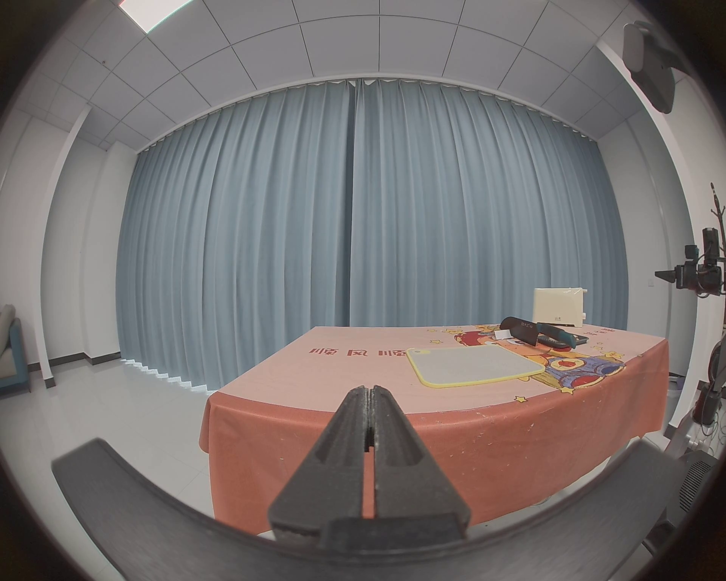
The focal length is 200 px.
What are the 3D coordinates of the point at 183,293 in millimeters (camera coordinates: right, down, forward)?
(-1510, 36, 1313)

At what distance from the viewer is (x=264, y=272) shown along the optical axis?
132.4cm

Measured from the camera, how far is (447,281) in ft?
4.119

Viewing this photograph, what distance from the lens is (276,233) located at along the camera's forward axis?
4.363 ft

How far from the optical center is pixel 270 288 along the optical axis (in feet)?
4.368

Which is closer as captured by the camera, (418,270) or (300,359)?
(300,359)

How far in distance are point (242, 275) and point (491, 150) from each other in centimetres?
220.6

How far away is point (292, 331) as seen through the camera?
1.297 metres

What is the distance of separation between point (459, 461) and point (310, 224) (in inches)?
53.35

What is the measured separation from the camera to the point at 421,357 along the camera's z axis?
0.414 meters

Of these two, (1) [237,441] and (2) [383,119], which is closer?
(1) [237,441]

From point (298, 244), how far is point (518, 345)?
130.8 cm

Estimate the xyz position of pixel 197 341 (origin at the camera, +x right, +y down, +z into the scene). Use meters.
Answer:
(-1.358, 0.435, 1.310)

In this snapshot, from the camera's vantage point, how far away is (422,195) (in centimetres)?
127.1

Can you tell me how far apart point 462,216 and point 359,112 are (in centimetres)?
119.3

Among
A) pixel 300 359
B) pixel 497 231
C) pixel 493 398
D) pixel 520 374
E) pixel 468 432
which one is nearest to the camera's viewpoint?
pixel 468 432

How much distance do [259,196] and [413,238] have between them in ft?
3.882

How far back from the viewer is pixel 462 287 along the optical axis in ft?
4.108

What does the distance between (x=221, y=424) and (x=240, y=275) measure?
4.477 feet

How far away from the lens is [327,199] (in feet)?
4.237

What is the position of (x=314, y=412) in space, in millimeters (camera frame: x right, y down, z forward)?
(-59, 155, 219)

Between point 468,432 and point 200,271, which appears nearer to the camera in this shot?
point 468,432

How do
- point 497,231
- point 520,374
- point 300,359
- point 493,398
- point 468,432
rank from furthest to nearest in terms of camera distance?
point 497,231 > point 300,359 > point 520,374 > point 493,398 > point 468,432
